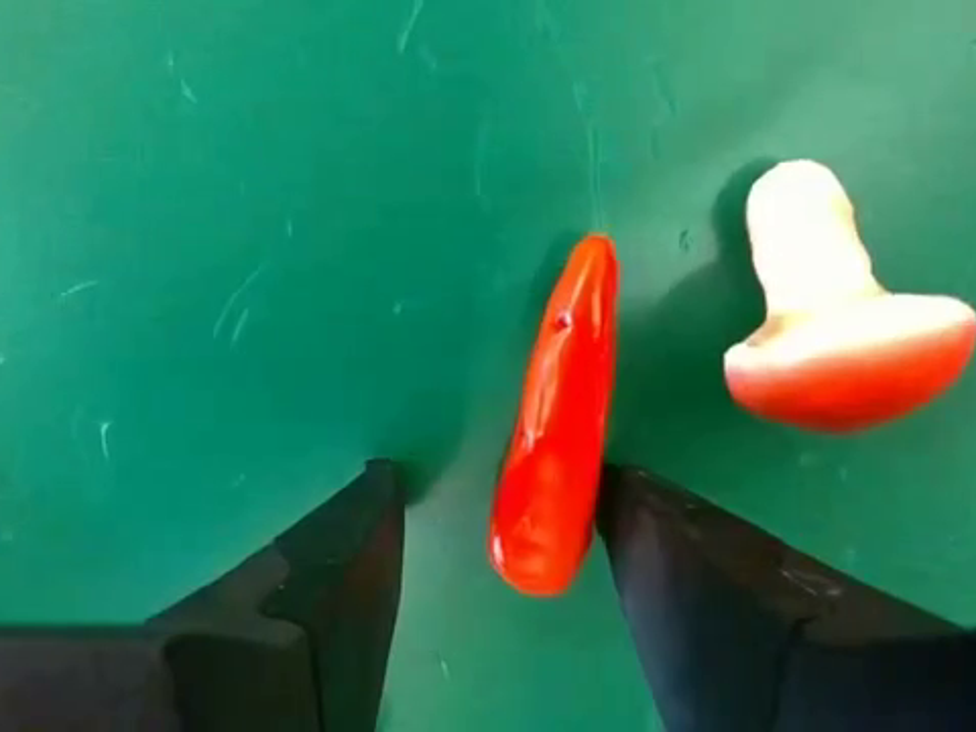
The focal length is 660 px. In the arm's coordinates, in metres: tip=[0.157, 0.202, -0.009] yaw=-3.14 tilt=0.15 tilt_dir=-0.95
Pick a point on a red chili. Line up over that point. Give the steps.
Red chili: at (543, 515)
Where the gripper would land: (508, 487)
Error right in the image ≈ 0.006 m
Error up in the image ≈ 0.000 m
Image right, in the arm's axes = (cos(yaw), sin(yaw)) = (cos(-3.14), sin(-3.14)) = (-1.000, -0.002)
Image up, in the arm's axes = (-sin(yaw), cos(yaw)) = (0.002, -1.000)
Move = error right × image right + error up × image up = 0.006 × (-1.000, -0.002) + 0.000 × (0.002, -1.000) = (-0.006, 0.000) m
New position = tip + move = (0.157, 0.202) + (-0.006, 0.000) = (0.151, 0.202) m
Length of the move = √((-0.006)² + 0.000²) = 0.006 m
Lined up before moving (within 0.02 m)? 0.006 < 0.02, so yes
